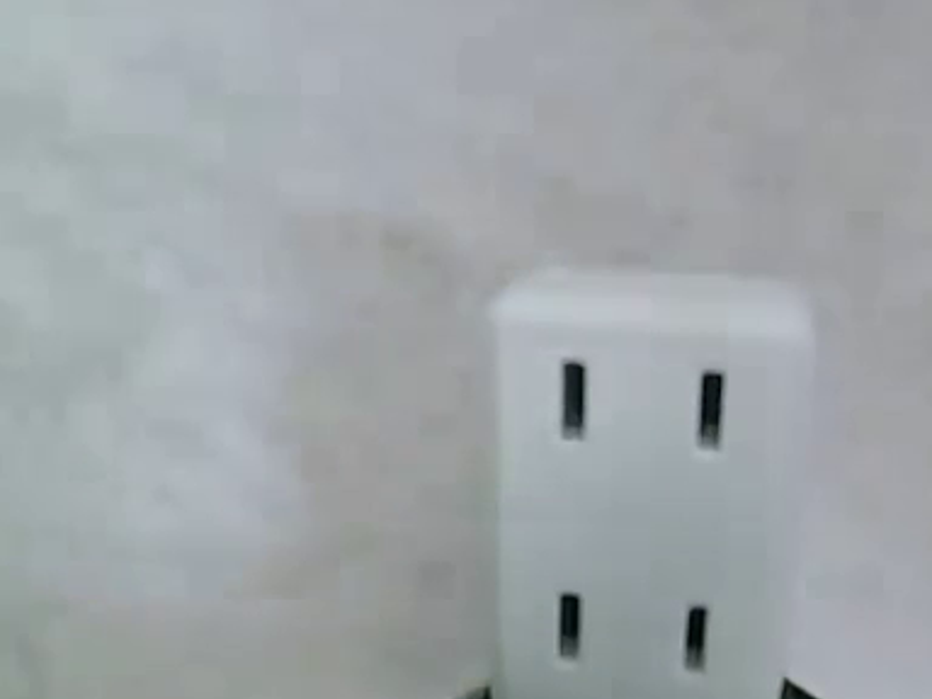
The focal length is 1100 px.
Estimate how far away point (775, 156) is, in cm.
11.6
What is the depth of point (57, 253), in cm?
11.3
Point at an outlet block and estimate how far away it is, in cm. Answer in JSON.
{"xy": [649, 549], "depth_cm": 10.1}
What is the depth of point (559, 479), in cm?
9.9
